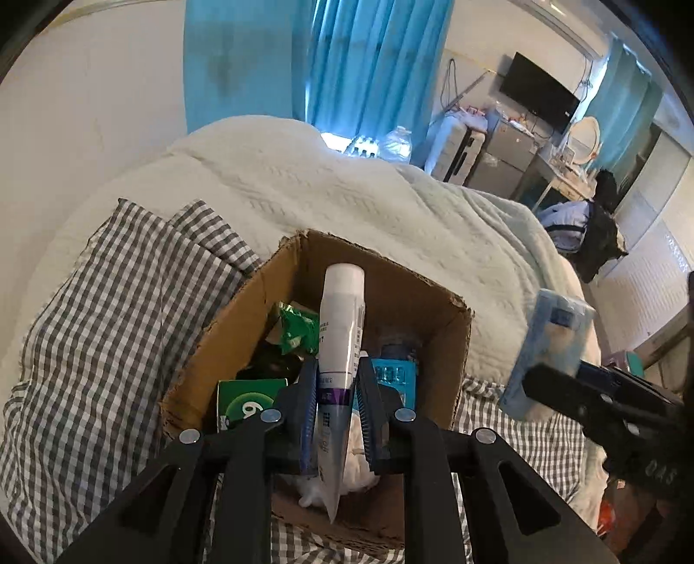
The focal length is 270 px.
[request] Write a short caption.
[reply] A robot gripper holds a white tube above an open cardboard box in a bedroom.
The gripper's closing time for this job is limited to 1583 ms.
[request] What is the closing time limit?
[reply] The closing time limit is 1583 ms.
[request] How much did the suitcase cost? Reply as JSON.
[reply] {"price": null, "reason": "The photo can't show what the suitcase cost."}
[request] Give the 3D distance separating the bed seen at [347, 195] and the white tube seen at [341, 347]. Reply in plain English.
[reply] Just about 47.4 centimetres.
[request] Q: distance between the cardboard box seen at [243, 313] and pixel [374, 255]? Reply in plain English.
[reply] That's roughly 15.1 centimetres.
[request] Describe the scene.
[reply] A black gripper holds a white tube over an open cardboard box with a few small items in it. The box sits among checked cloth and a pale cover on what looks like a bed. Behind are blue curtains, a wall-mounted screen, a suitcase and a table with a mirror.
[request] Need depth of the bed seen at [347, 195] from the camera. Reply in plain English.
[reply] It's 53.1 centimetres away.
